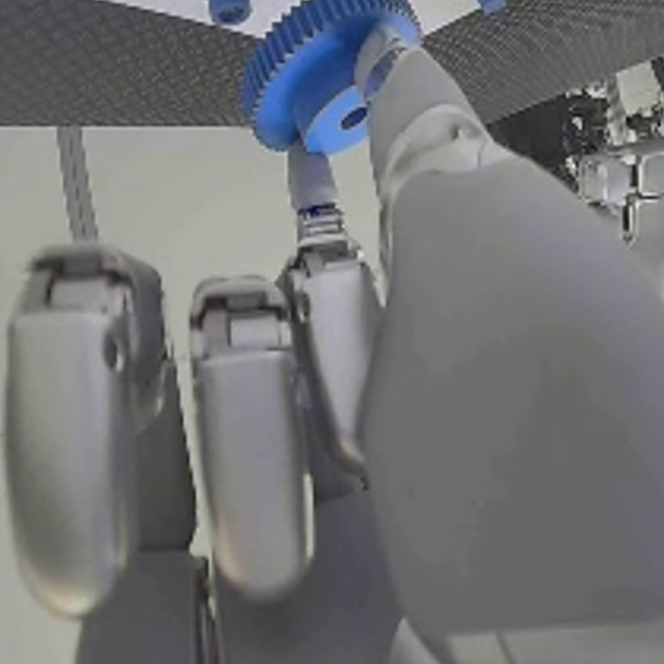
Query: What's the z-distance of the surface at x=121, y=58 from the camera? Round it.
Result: 0.19 metres
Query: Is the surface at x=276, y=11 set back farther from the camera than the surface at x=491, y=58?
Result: no
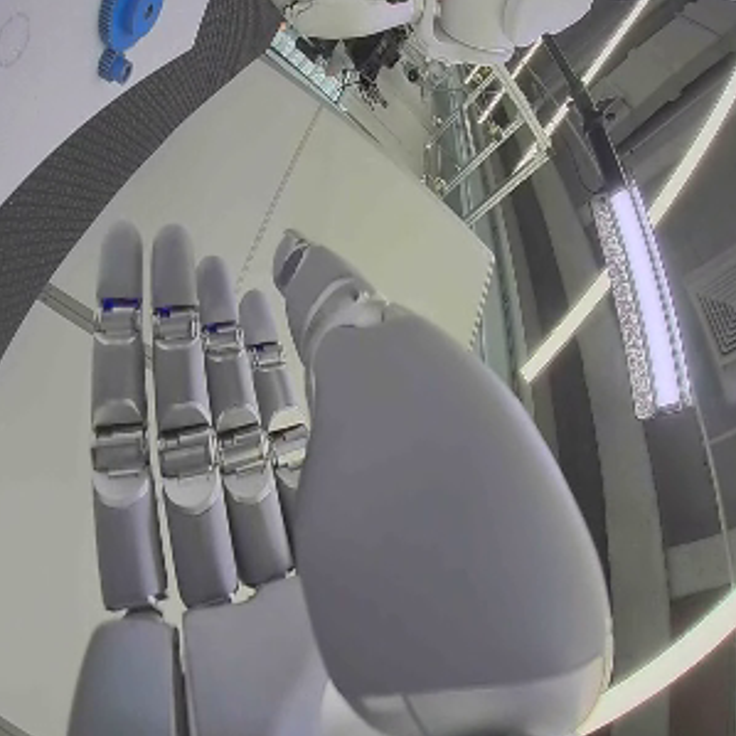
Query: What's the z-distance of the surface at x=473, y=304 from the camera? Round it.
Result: 1.40 metres
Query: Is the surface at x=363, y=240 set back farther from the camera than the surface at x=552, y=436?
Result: no
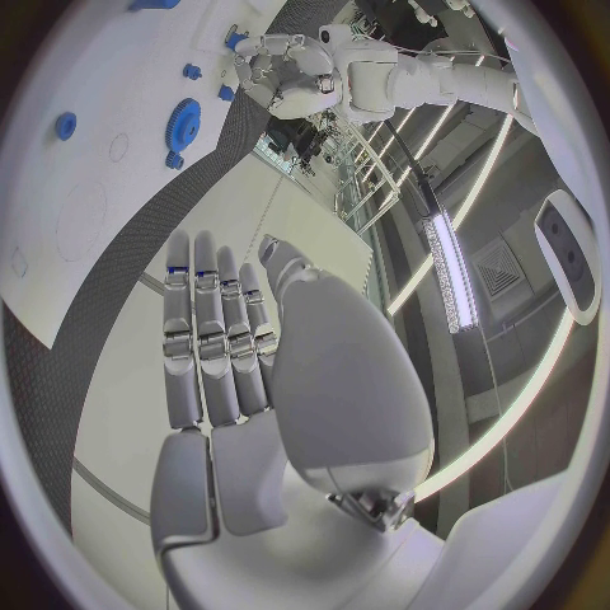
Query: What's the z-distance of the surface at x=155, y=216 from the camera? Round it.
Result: 0.21 metres
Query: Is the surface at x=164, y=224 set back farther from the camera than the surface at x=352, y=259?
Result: no
